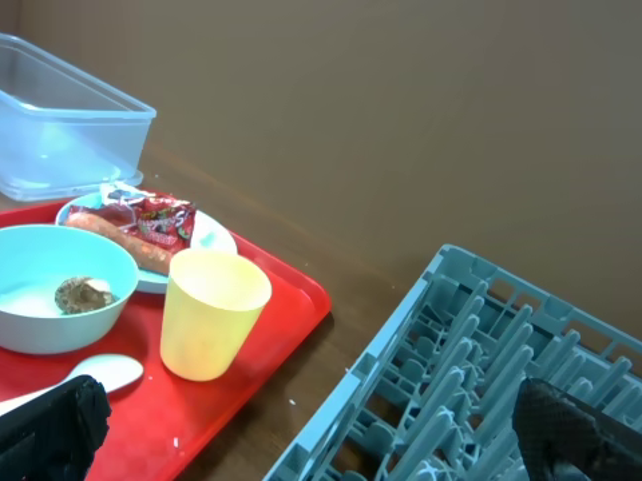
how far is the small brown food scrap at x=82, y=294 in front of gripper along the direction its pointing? 0.21 m.
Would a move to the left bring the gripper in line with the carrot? Yes.
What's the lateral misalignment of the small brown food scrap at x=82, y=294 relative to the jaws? Left by 0.17 m.
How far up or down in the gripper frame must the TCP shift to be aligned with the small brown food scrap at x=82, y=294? Down by 0.10 m.
